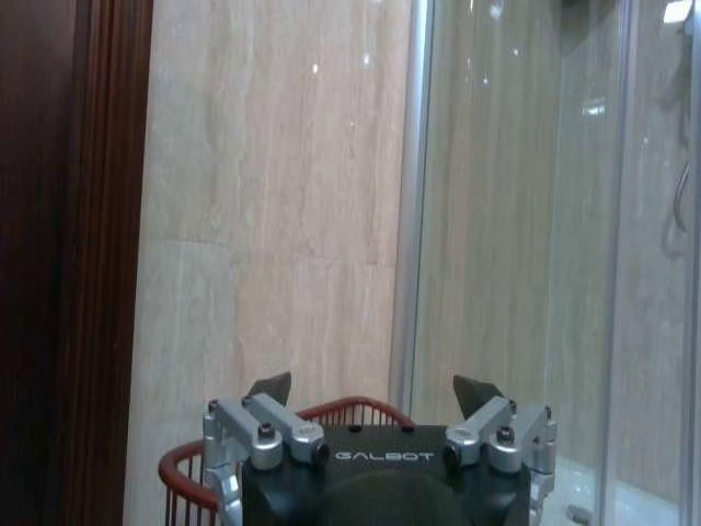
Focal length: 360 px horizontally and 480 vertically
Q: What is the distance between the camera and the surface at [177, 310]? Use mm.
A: about 505 millimetres
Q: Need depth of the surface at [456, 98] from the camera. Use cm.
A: about 81.9 centimetres
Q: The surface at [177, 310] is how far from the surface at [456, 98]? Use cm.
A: about 66.7 centimetres
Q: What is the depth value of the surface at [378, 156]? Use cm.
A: about 74.1 centimetres
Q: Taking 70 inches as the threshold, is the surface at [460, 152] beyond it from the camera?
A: no
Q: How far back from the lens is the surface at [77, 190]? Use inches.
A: about 17.2 inches
